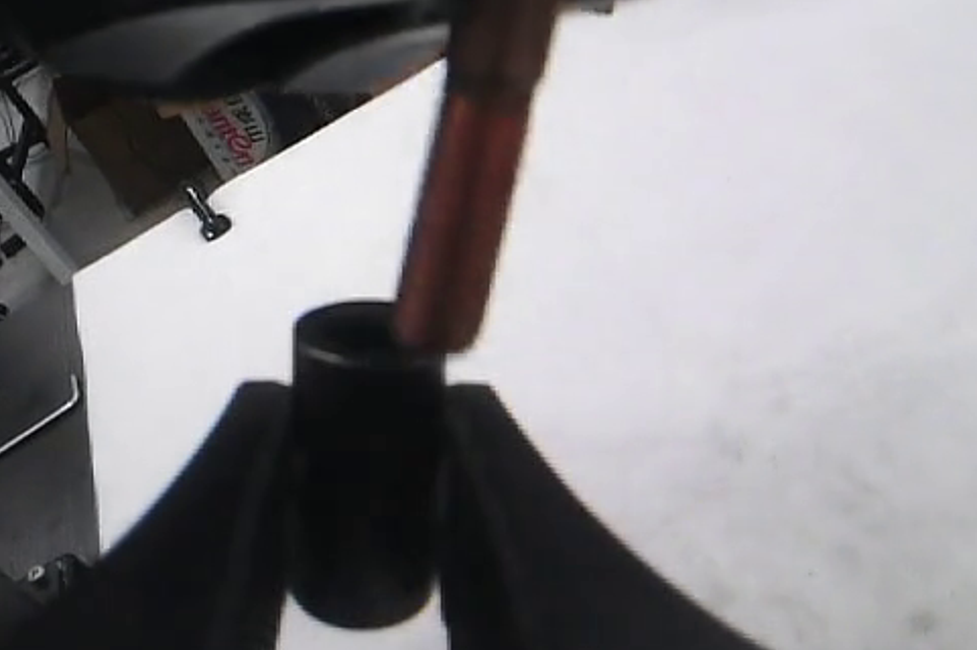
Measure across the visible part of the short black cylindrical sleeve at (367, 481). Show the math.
Actual size ~ 3.6 cm
Edges: (367, 301), (367, 628)
Size in the image = 628 - 301 = 327 px
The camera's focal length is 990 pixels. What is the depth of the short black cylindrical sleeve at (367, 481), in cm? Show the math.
Distance = focal length * actual size / size in the image = 990 * 3.6 / 327 = 10.9 cm
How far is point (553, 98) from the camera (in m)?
0.650
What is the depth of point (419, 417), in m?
0.106
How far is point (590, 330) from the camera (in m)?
0.486
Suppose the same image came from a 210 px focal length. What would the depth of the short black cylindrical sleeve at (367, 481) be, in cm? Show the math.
Distance = focal length * actual size / size in the image = 210 * 3.6 / 327 = 2.3 cm
